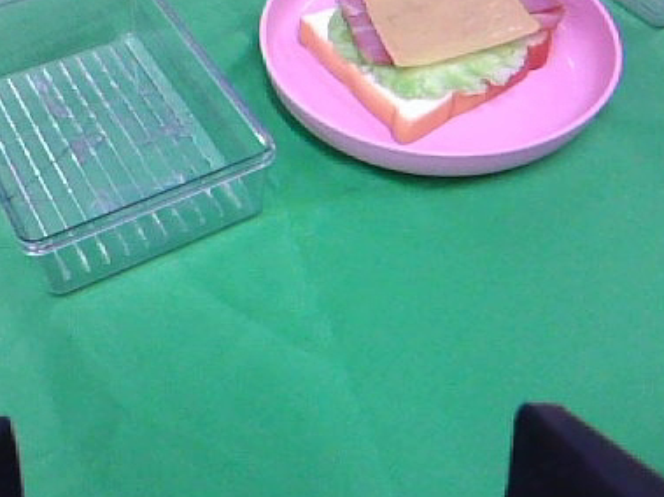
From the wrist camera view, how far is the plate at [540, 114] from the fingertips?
42.9 cm
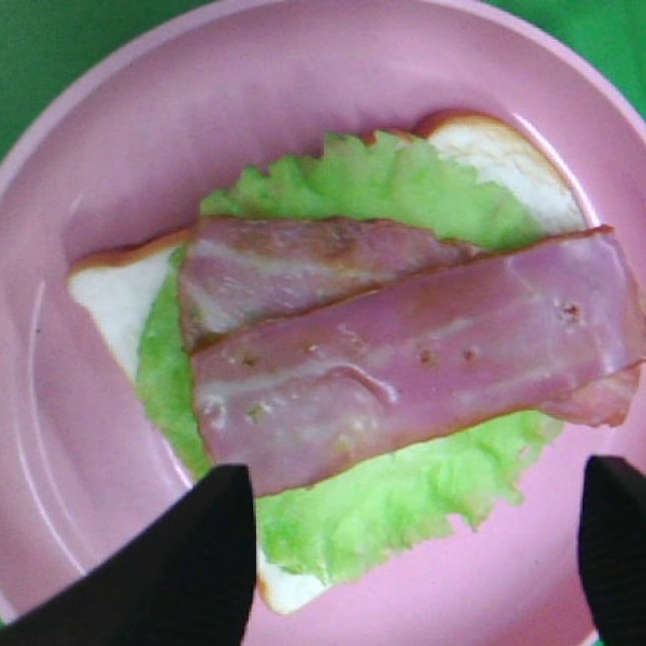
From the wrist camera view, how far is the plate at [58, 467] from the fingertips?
11.3 cm
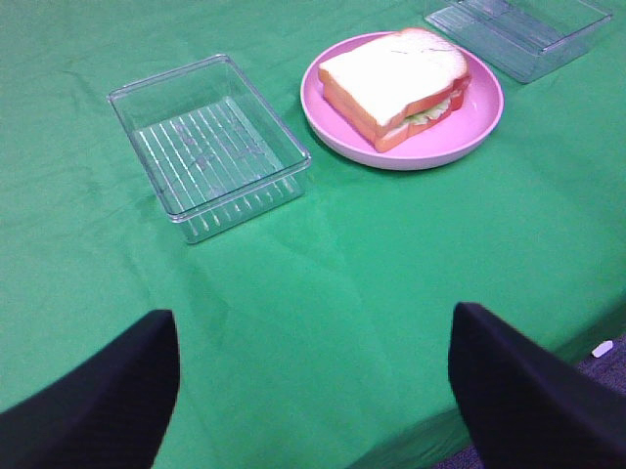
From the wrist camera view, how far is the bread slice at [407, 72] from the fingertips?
42.9 cm
